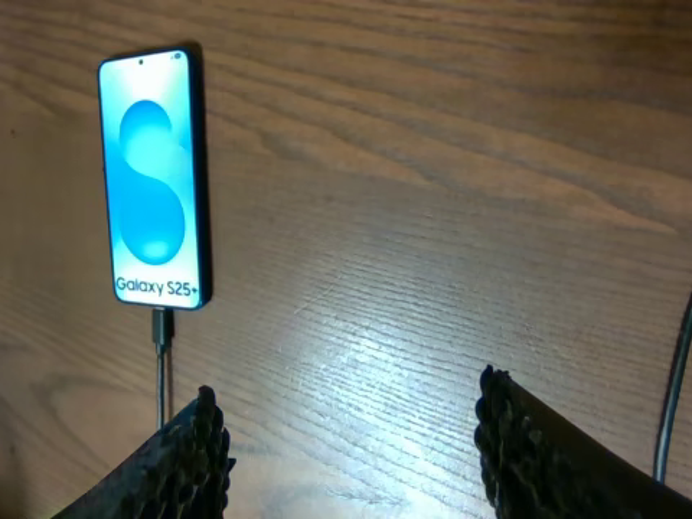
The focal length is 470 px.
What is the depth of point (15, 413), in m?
0.381
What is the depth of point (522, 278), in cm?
22.7
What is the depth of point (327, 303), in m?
0.266
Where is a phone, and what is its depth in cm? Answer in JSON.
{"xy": [153, 113], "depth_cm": 28.0}
